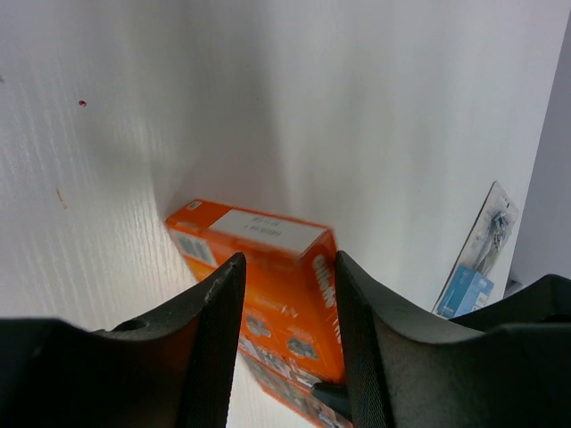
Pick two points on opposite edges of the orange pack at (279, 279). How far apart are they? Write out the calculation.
True span ≈ 10.5 cm
Endpoints: (234, 207), (343, 382)
Span in pixels = sqrt((343 - 234)^2 + (382 - 207)^2) = 206 px
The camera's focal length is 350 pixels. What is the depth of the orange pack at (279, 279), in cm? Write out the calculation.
Distance from the camera = focal length * true span / span in pixels = 350 * 10.5 / 206 = 17.8 cm
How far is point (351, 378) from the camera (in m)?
0.11
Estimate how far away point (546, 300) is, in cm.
13.2
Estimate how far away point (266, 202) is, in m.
0.24
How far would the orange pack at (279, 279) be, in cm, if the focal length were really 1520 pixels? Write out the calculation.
Distance from the camera = focal length * true span / span in pixels = 1520 * 10.5 / 206 = 77.5 cm
